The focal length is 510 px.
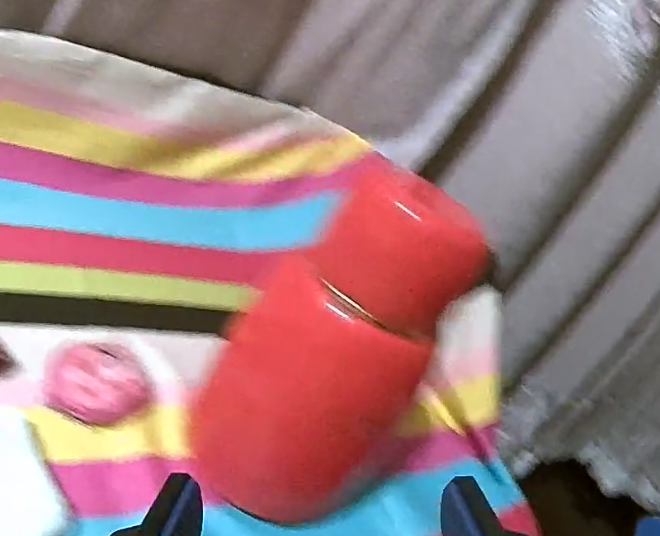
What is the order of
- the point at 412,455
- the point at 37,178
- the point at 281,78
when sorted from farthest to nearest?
1. the point at 281,78
2. the point at 37,178
3. the point at 412,455

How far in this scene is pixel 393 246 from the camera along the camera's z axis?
247mm

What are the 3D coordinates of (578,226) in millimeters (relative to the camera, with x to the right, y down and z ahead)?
(448, -88, 845)

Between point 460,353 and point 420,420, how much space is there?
81 mm

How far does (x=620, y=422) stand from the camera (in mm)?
1586

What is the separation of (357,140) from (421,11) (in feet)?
0.655

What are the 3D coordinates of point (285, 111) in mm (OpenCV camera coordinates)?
(-57, -208, 651)

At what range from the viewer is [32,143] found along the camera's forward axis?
486mm

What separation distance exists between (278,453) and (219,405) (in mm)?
47

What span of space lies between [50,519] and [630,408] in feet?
6.085

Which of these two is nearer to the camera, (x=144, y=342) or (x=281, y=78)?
(x=144, y=342)

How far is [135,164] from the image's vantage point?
57.0cm

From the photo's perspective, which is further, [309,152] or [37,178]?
[309,152]

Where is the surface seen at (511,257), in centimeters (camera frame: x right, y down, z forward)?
(29.6, -2.3, 80.1)

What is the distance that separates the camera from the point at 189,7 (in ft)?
1.645

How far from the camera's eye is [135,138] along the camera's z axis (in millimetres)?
558

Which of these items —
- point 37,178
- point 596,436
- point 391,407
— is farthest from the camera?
point 596,436

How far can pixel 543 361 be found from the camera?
1.102 metres

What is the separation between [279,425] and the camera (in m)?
0.274

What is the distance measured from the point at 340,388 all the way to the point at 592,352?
3.267 ft

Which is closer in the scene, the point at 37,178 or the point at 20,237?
the point at 20,237

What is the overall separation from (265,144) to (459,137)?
0.287m

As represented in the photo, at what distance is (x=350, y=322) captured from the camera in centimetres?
25.7
